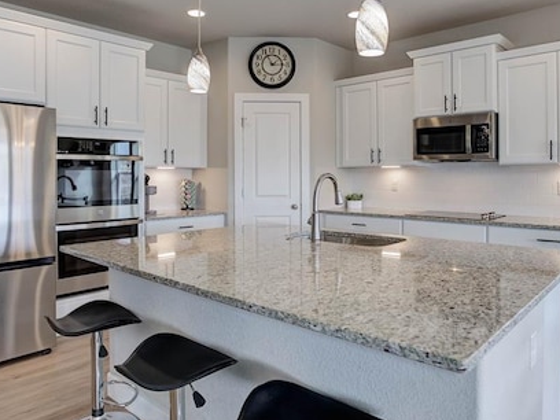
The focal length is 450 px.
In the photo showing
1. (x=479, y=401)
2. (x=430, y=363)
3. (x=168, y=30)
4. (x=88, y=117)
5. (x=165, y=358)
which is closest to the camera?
(x=430, y=363)

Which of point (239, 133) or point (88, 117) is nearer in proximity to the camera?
point (88, 117)

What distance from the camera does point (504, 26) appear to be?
393 centimetres

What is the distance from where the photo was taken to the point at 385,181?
485 cm

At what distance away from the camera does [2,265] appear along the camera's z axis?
10.2 feet

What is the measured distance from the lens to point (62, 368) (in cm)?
310

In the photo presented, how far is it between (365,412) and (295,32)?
3964 mm

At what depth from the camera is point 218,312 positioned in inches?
71.6

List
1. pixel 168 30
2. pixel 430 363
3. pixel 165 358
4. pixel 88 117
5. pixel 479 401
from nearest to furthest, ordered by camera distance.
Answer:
pixel 430 363, pixel 479 401, pixel 165 358, pixel 88 117, pixel 168 30

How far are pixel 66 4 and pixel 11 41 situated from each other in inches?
31.6

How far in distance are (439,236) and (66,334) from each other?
2.92 meters

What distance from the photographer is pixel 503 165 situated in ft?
12.8

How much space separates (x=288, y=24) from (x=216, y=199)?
198 cm

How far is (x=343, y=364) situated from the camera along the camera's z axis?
4.50ft

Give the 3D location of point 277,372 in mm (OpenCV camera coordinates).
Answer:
(-4, 566, 1584)

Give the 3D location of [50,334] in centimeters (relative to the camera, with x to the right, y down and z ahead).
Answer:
(-166, 90, 336)

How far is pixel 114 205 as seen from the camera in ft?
12.4

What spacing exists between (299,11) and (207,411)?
10.7 ft

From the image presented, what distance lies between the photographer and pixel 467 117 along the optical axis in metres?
3.79

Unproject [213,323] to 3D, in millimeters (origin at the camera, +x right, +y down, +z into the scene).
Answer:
(-267, 458, 1848)

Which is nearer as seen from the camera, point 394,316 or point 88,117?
point 394,316

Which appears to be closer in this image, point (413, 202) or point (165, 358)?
point (165, 358)

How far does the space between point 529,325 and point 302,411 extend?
863 mm
